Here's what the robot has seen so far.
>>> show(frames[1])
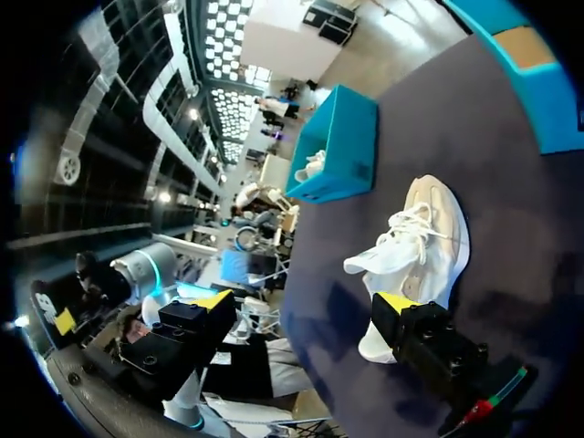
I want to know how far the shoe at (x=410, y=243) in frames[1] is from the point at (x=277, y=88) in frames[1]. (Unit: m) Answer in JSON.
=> {"answer_m": 7.08}
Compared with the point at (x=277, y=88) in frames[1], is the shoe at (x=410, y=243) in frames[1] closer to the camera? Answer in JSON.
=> {"answer": true}
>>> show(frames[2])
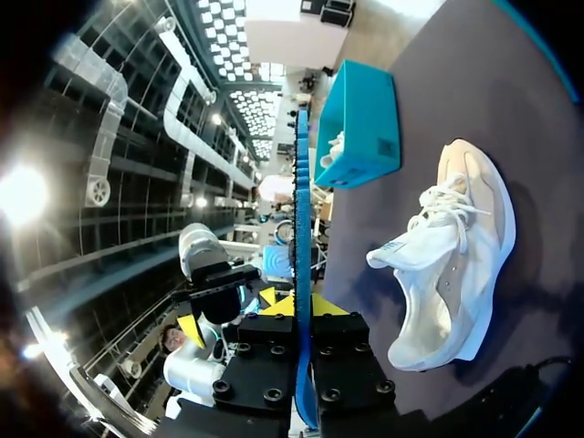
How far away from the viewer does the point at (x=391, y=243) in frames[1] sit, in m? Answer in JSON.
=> {"answer_m": 0.21}
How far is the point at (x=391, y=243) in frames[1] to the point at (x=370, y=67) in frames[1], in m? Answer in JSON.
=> {"answer_m": 3.17}
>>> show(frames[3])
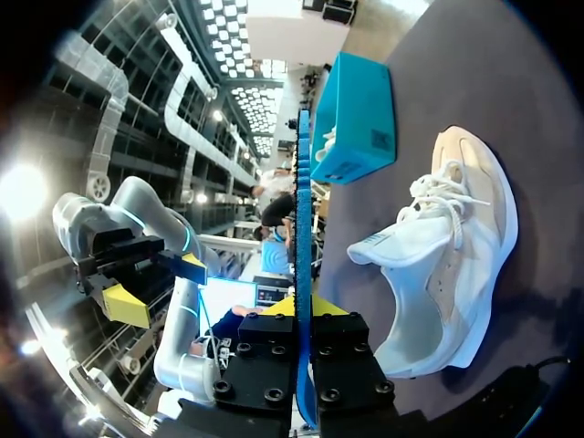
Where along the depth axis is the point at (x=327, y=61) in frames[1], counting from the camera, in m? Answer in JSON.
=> {"answer_m": 3.97}
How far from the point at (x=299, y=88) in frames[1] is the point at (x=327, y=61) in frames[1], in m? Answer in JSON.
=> {"answer_m": 1.63}
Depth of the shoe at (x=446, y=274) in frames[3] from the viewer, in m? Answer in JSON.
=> {"answer_m": 0.11}
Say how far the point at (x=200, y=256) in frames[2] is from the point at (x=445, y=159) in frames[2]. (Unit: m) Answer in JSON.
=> {"answer_m": 0.39}
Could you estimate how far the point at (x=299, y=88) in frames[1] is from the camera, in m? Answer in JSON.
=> {"answer_m": 5.38}
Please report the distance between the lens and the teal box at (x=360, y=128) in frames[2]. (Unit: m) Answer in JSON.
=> {"answer_m": 0.36}
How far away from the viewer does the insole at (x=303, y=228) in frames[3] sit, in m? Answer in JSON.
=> {"answer_m": 0.10}
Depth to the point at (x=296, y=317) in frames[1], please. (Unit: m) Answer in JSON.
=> {"answer_m": 0.76}
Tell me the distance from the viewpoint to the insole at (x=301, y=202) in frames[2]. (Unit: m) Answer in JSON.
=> {"answer_m": 0.09}
